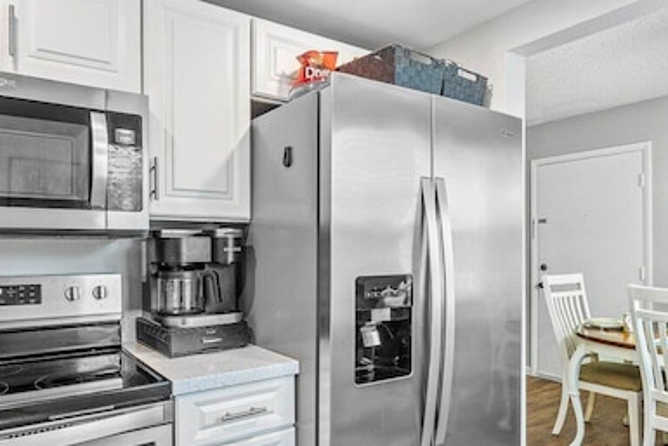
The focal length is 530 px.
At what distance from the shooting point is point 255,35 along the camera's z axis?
2063mm

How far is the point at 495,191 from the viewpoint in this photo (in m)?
2.01

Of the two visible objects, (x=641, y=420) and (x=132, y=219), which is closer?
(x=132, y=219)

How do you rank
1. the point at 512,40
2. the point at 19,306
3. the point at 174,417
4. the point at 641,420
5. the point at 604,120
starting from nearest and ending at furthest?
the point at 174,417 < the point at 19,306 < the point at 512,40 < the point at 641,420 < the point at 604,120

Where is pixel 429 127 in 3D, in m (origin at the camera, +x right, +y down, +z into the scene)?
(0.32, -0.32, 1.80)

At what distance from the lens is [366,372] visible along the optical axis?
66.3 inches

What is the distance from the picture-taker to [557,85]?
3.84 m

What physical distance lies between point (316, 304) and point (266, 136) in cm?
69

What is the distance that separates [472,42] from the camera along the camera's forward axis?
7.96 ft

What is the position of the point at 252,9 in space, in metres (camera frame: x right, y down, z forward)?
(-0.35, -0.91, 2.28)

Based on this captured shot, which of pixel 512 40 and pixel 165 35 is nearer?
pixel 165 35

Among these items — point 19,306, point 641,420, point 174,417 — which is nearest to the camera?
point 174,417

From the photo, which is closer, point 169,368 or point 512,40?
point 169,368

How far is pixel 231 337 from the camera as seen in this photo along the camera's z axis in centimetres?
188

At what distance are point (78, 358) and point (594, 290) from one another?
4.14m

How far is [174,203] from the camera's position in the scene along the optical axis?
6.12ft

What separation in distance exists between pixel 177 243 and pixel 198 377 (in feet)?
1.76

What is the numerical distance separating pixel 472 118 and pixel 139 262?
140 cm

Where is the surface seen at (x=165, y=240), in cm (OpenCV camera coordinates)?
(-61, 7, 190)

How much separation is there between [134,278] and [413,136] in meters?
1.22

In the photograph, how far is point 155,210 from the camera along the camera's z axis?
6.00ft

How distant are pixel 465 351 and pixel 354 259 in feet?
1.97

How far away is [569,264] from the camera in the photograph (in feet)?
15.4
